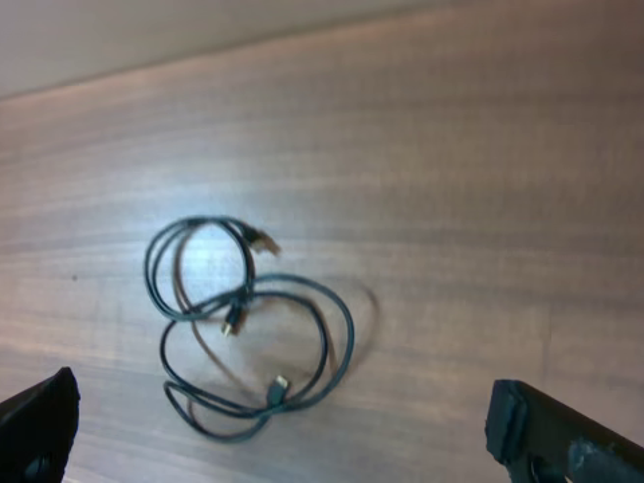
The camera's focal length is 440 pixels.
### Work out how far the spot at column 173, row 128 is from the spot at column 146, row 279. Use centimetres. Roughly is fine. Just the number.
19

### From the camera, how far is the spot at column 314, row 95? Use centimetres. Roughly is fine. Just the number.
46

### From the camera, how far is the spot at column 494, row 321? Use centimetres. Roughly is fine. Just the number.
37

